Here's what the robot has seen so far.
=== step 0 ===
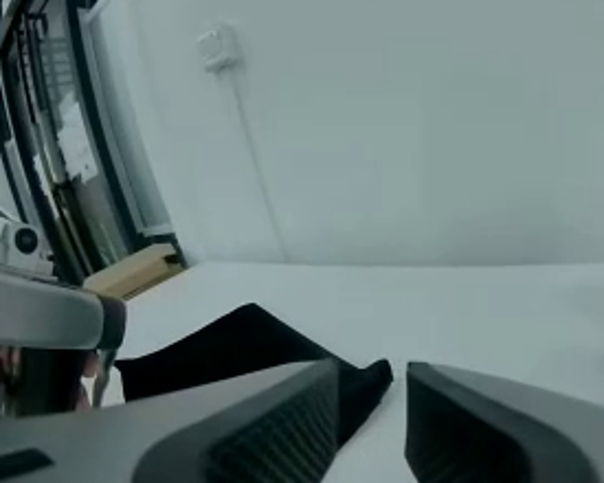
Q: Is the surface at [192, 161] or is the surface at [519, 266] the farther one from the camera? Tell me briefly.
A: The surface at [192, 161] is the more distant one.
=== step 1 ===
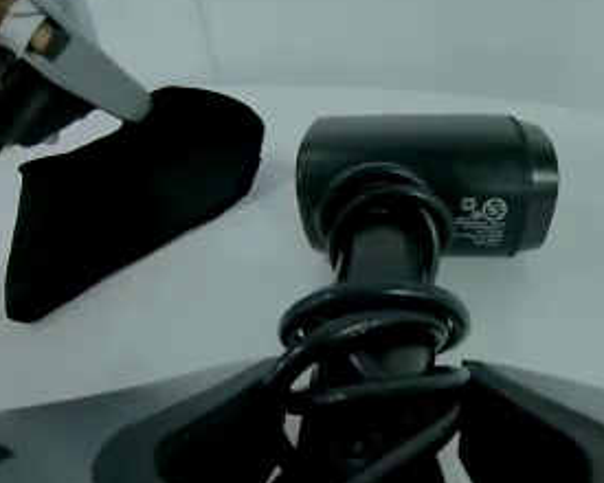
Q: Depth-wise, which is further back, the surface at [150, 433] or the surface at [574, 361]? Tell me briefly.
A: The surface at [574, 361], by depth.
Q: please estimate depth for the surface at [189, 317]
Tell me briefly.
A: I'd say 18.0 cm.
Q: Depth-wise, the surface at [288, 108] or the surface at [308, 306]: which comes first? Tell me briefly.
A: The surface at [308, 306] is nearer.
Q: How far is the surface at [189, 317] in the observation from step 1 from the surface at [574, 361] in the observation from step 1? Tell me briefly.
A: roughly 18.7 cm
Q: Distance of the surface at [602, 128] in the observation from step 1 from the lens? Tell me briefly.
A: I'd say 25.0 cm.
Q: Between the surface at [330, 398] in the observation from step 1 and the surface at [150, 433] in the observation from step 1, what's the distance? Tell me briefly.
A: roughly 4.7 cm
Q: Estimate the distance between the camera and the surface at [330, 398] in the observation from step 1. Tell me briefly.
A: Close to 9.0 cm.
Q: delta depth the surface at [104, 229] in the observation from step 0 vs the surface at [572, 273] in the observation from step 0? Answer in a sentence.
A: The surface at [104, 229] in the observation from step 0 sits 171.8 cm further back.
